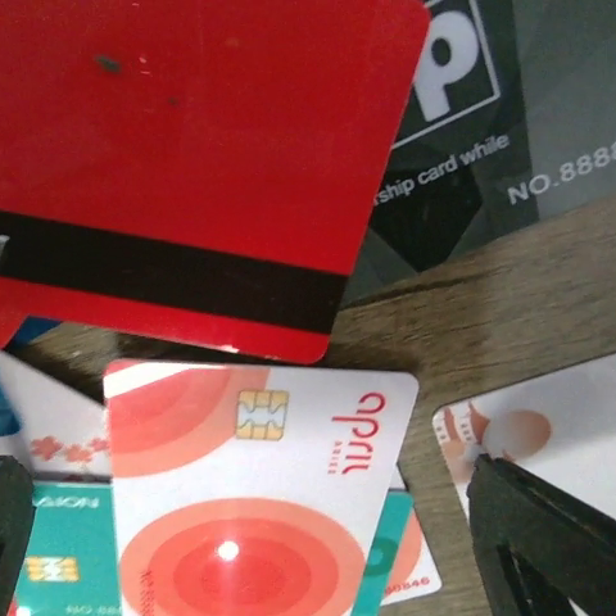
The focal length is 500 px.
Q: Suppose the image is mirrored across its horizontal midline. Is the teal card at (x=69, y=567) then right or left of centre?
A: left
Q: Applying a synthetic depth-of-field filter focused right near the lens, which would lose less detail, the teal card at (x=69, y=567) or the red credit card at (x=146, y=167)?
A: the red credit card
